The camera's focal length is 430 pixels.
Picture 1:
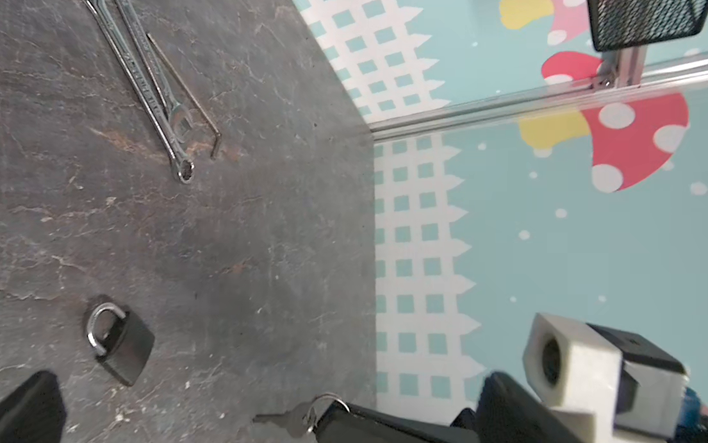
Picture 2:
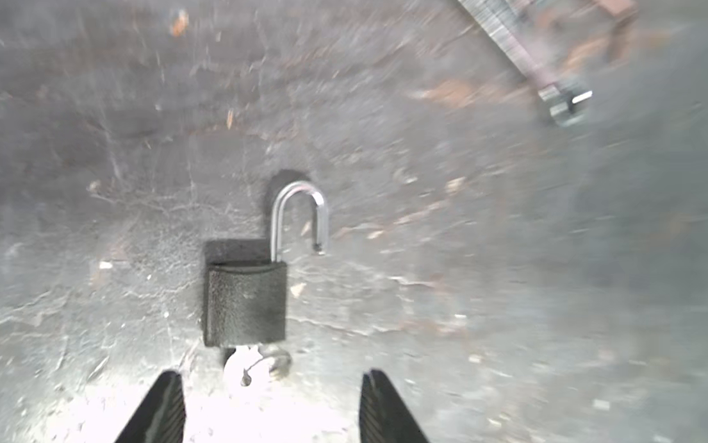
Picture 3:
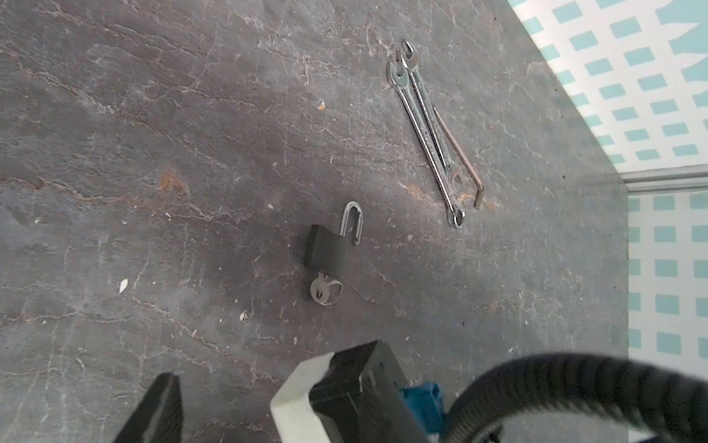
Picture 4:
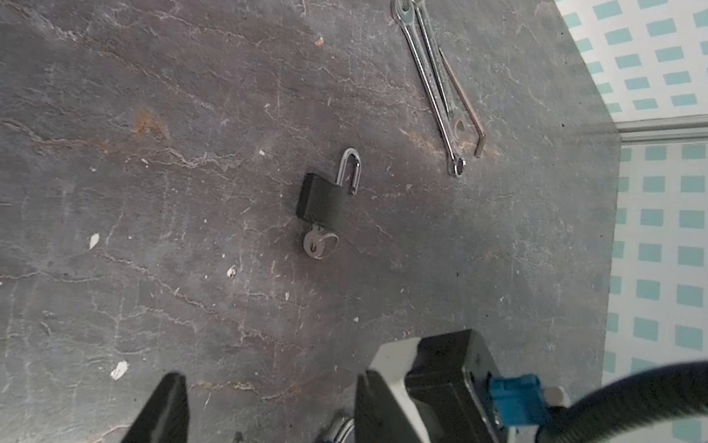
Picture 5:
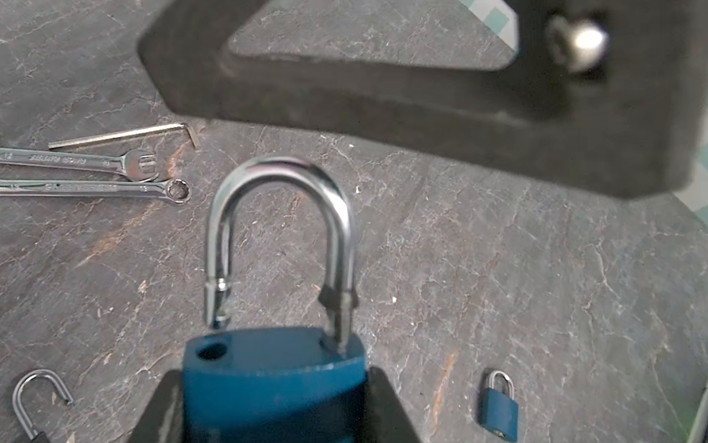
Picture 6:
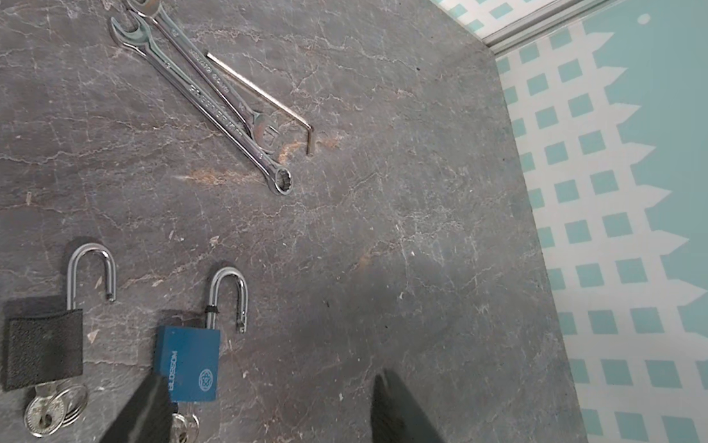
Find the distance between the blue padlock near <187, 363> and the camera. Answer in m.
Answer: 0.231 metres.
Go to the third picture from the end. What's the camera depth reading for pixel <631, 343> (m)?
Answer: 0.829 metres.
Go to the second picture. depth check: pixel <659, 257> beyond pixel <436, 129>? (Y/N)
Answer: Y.
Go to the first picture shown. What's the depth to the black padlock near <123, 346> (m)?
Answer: 0.260 metres.
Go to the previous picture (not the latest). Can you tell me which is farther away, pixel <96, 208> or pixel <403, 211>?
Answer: Pixel <403, 211>.
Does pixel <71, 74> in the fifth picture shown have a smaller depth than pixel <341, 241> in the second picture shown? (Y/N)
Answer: N.
